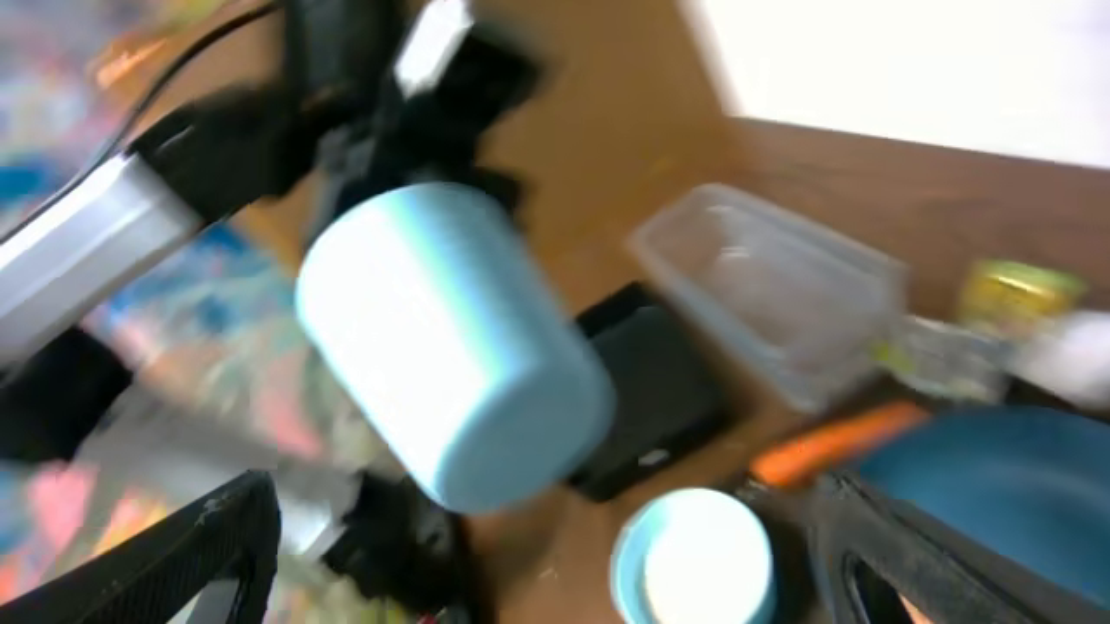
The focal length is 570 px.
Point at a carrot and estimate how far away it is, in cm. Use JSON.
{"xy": [833, 446], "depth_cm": 44.6}
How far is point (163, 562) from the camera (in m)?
0.066
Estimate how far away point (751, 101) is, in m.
0.989
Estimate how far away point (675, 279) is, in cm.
60.9
